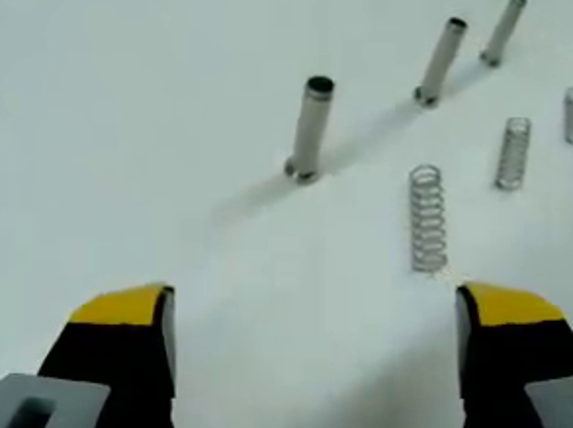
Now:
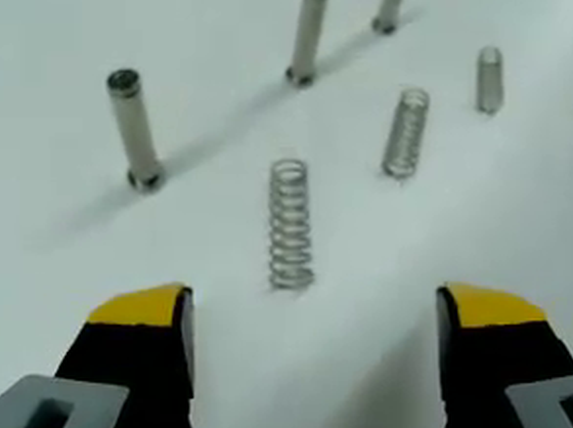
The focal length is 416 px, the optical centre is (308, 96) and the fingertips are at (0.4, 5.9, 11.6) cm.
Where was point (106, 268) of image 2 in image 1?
[258, 253]
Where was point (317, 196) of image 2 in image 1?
[444, 199]
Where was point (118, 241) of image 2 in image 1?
[273, 228]
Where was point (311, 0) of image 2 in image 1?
[451, 34]
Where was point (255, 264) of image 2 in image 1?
[395, 251]
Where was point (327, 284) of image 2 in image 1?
[451, 270]
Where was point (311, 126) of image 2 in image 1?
[435, 141]
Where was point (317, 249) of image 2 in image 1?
[448, 240]
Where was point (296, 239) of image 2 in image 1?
[433, 230]
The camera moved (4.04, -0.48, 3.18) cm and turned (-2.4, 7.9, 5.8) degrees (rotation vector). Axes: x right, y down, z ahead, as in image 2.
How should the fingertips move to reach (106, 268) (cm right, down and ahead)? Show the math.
In image 1: (258, 253)
Lens distortion: too large to triangulate
Depth by eye ≈ 13.2 cm
Right of the camera ≈ -7.5 cm
Down from the camera ≈ 6.4 cm
From the fingertips = (right, down, depth) - fingertips = (-7.5, 6.4, 13.2) - (0.4, 5.9, 11.6) = (-7.9, 0.5, 1.6) cm
Between the fingers? no
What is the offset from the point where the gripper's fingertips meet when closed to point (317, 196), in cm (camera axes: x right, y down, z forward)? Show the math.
In image 1: (444, 199)
Lens distortion: too large to triangulate
Depth by eye ≈ 17.3 cm
Right of the camera = (x - centre x) × depth / focal length = (317 - 308) × 17.3 / 416 = 0.4 cm
Down from the camera = (y - centre y) × depth / focal length = (196 - 96) × 17.3 / 416 = 4.2 cm
From the fingertips = (right, down, depth) - fingertips = (0.4, 4.2, 17.3) - (0.4, 5.9, 11.6) = (0.0, -1.7, 5.7) cm
Between the fingers? no
